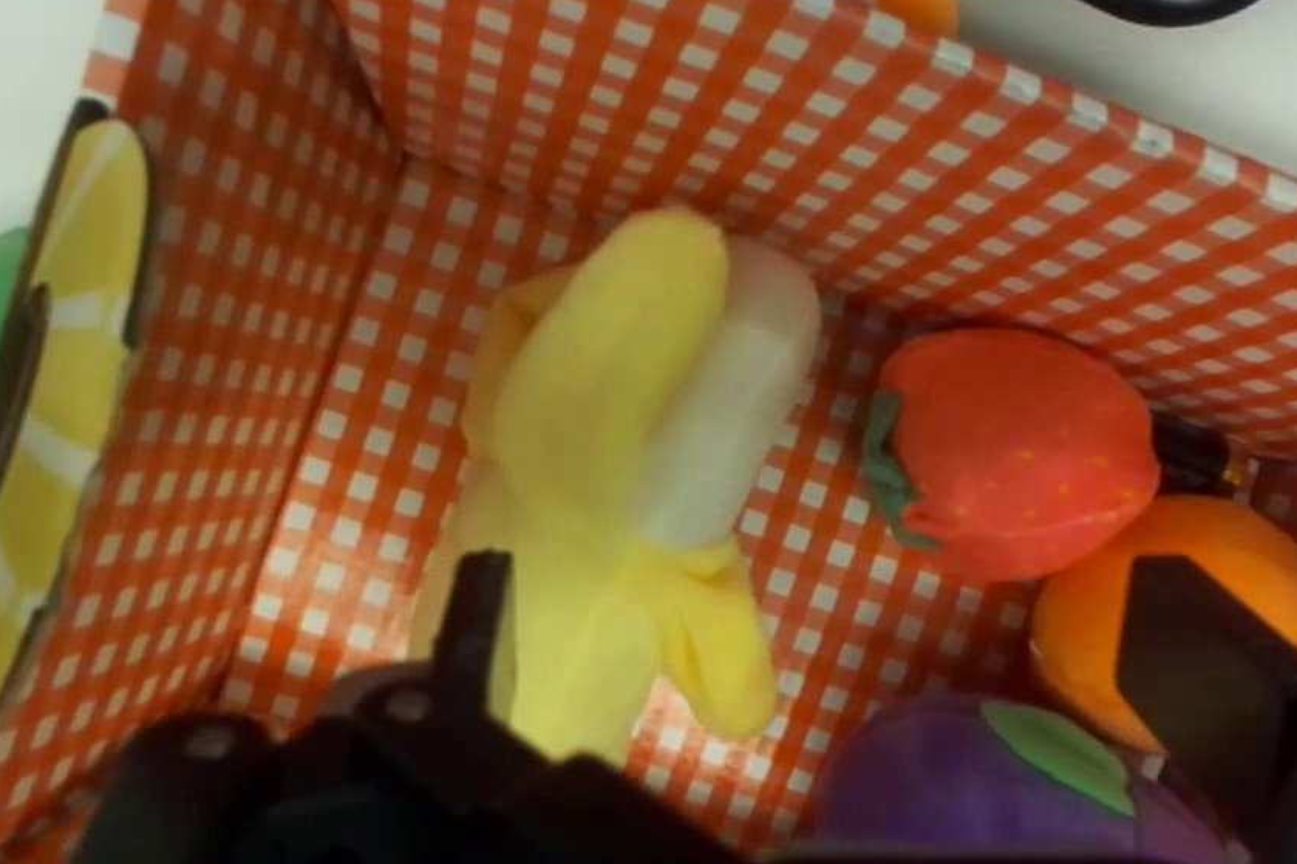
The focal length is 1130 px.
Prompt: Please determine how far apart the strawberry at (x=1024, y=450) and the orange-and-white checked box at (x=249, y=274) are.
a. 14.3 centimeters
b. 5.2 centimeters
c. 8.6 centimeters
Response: a. 14.3 centimeters

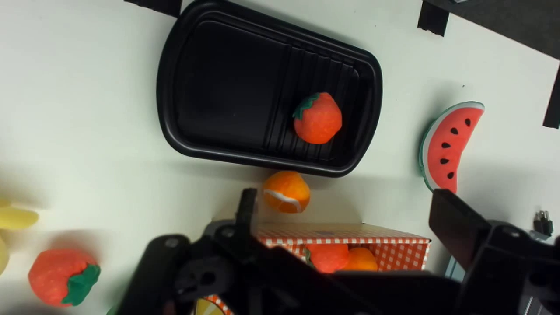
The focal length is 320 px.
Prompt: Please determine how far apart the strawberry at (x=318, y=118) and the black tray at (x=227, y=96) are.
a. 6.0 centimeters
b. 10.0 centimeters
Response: b. 10.0 centimeters

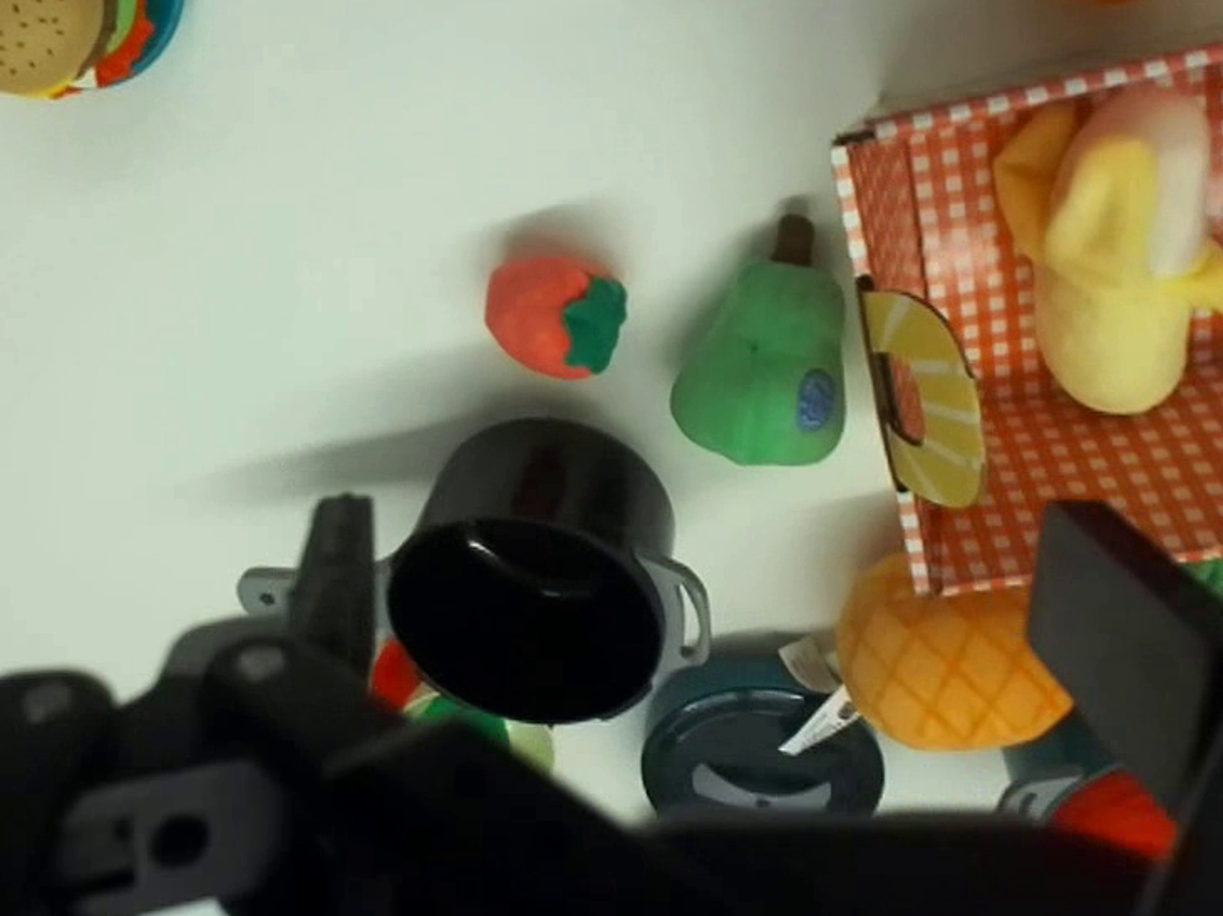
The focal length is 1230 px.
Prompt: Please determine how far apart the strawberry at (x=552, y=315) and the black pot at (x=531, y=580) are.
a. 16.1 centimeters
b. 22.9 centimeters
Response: a. 16.1 centimeters

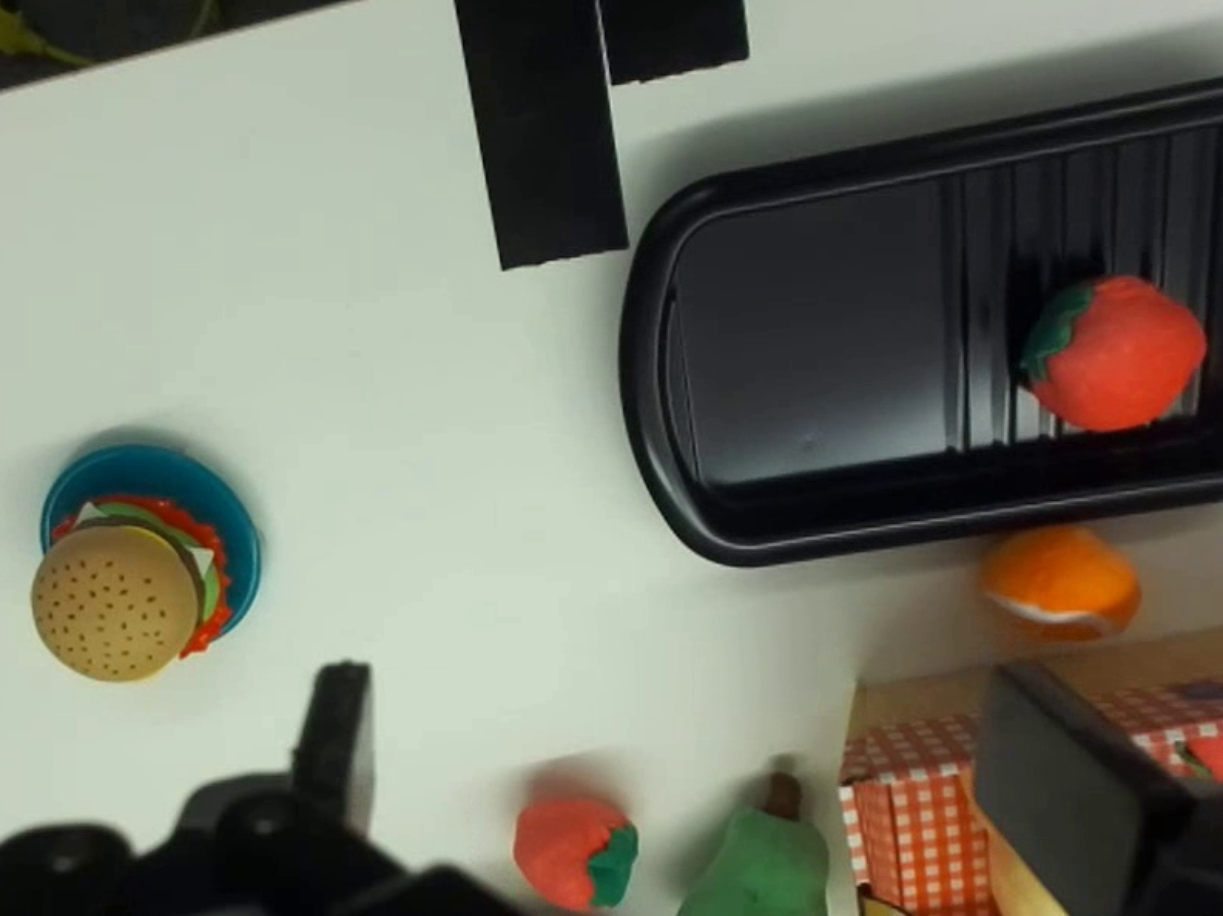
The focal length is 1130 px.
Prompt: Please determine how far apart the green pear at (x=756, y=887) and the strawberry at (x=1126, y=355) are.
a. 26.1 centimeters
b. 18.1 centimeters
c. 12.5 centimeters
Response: a. 26.1 centimeters

